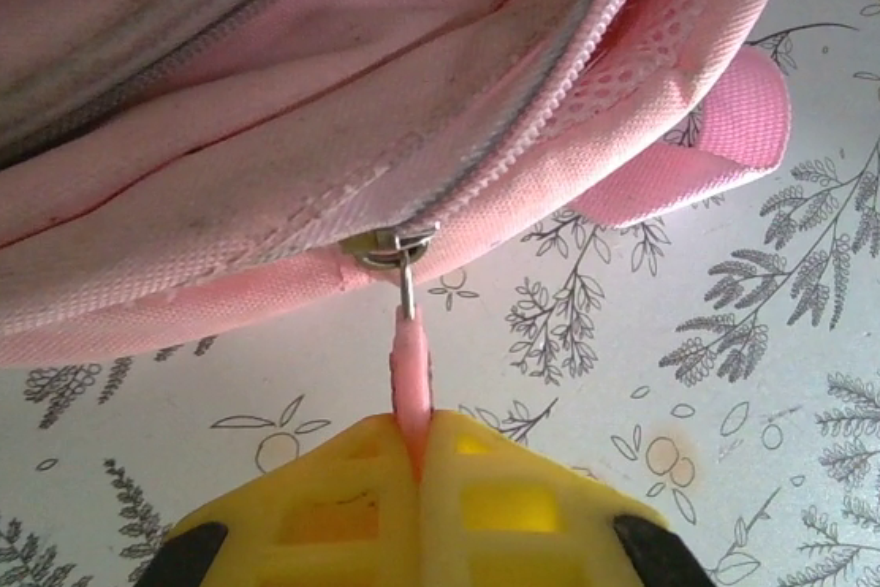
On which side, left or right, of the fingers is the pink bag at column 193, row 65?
left
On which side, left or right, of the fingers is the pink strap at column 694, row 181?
right
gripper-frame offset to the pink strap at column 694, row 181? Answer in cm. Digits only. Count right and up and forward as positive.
(6.2, 2.0, 6.0)
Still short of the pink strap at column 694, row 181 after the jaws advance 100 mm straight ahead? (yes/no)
No.
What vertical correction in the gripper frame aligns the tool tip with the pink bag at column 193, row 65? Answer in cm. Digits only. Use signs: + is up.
4.7
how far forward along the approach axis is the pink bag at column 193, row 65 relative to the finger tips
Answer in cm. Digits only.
5.4
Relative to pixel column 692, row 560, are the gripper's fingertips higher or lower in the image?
Higher.
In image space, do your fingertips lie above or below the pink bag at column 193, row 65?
Below.
